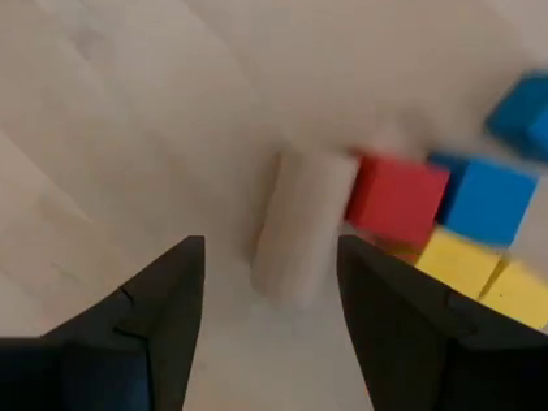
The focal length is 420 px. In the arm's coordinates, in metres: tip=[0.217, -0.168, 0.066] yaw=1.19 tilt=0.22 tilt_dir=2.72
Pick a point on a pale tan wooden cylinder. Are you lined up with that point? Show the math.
Pale tan wooden cylinder: pixel (316, 171)
Where the gripper would land: (253, 198)
Gap right in the image ≈ 0.022 m
Gap up in the image ≈ 0.015 m
Image right, in the arm's axes = (cos(yaw), sin(yaw)) = (cos(1.19), sin(1.19)) = (0.372, 0.928)
Image up, in the arm's axes = (-sin(yaw), cos(yaw)) = (-0.928, 0.372)
Move = gap right · image right + gap up · image up = 0.022 · (0.372, 0.928) + 0.015 · (-0.928, 0.372) = (-0.006, 0.026) m
Goal = tip + move = (0.217, -0.168) + (-0.006, 0.026) = (0.211, -0.142) m
Length of the move = √((-0.006)² + 0.026²) = 0.027 m
Lined up (within 0.02 m)? 0.027 ≥ 0.02, so no
